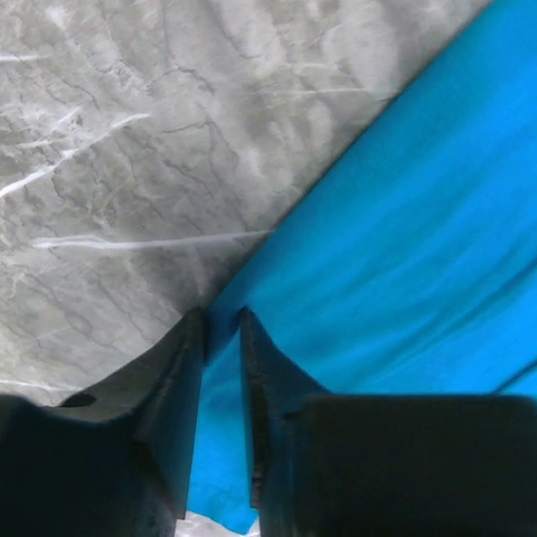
The gap from the gripper tips to the blue cloth at [424, 273] is around 7.3cm.
